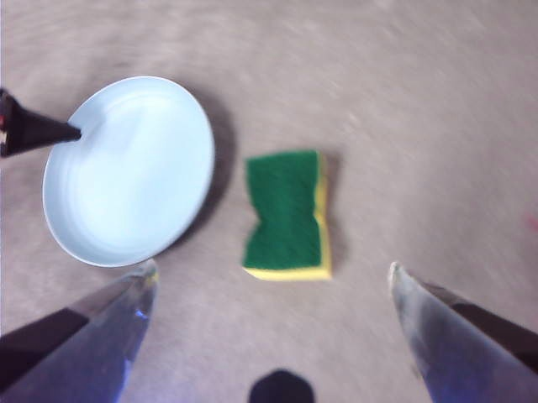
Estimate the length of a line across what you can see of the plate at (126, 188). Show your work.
Physical span ≈ 20.2 cm
Edge pixels: (79, 259), (179, 85)
Apparent span = √((179 - 79)² + (259 - 85)²) = 201 px
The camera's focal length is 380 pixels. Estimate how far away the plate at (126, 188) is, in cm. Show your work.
Distance = focal length · physical span / apparent span = 380 · 20.2 / 201 = 38.2 cm
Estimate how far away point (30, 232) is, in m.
0.443
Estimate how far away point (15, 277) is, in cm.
42.8
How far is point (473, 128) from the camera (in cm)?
30.5
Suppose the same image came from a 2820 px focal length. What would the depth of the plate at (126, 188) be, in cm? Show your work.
Distance = focal length · physical span / apparent span = 2820 · 20.2 / 201 = 283.4 cm
